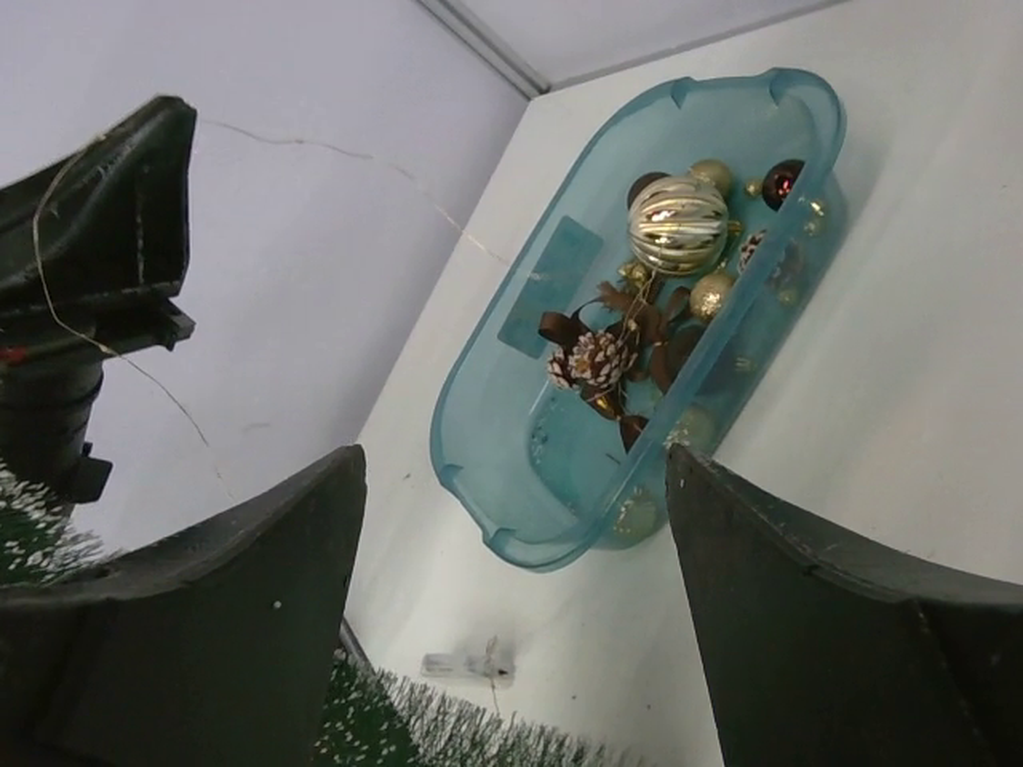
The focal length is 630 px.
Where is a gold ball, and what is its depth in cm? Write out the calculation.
Pixel: (712, 288)
Edges: (697, 317), (720, 271)
Size in pixels = √((720 - 697)² + (317 - 271)²) = 51 px
Real size ≈ 3.5 cm
Depth = focal length · real size / size in pixels = 630 · 3.5 / 51 = 43.2 cm
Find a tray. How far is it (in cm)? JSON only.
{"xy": [541, 470], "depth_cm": 54.3}
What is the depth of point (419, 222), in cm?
88.3
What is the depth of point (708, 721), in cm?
34.8
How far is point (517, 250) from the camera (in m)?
0.741
